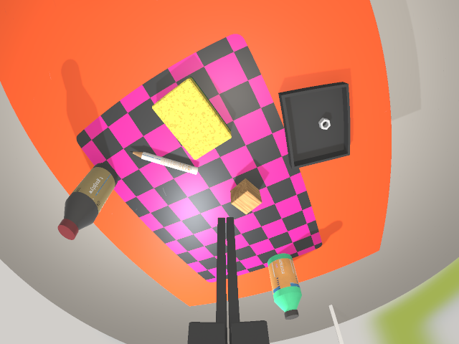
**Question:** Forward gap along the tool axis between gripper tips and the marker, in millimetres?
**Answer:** 192 mm

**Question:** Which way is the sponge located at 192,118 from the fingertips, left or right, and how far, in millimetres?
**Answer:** 43 mm to the left

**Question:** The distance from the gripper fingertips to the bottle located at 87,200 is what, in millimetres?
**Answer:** 240 mm

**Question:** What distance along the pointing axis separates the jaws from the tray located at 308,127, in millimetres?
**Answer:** 201 mm

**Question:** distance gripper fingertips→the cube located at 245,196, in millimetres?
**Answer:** 203 mm

